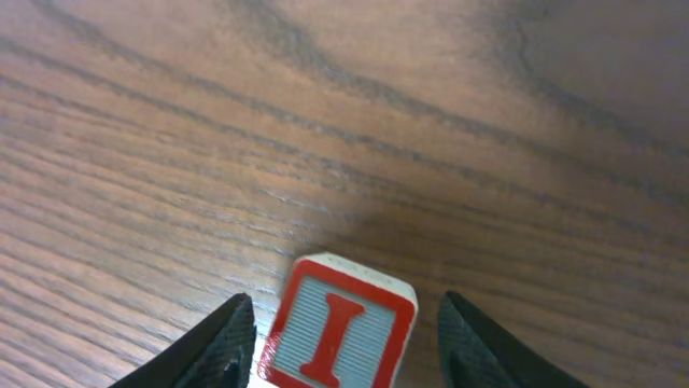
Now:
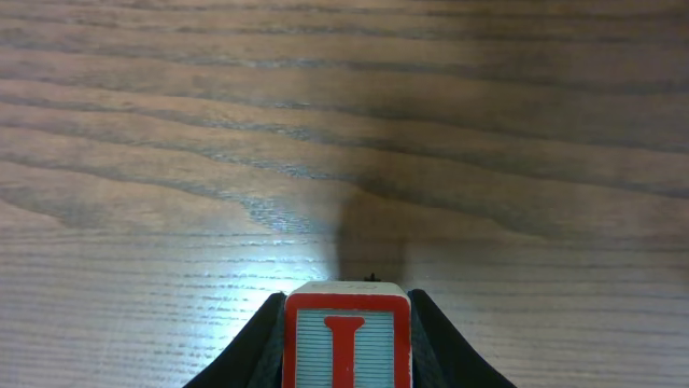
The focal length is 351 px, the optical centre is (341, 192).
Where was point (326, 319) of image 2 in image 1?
moved
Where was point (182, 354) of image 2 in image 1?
out of view
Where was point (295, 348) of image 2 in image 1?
moved
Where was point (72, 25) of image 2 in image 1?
out of view
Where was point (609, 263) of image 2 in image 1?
out of view
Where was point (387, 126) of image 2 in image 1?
out of view
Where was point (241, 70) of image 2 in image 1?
out of view
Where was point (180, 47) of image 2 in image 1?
out of view
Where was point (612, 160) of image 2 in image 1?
out of view
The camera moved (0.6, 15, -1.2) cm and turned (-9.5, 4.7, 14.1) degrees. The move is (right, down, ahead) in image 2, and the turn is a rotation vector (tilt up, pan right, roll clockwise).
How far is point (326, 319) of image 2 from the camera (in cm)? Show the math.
In image 1: it moved, so can't triangulate
Depth by eye: about 8.1 cm
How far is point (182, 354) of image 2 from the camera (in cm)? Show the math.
In image 1: out of view, so can't triangulate
Depth by eye: about 14.0 cm
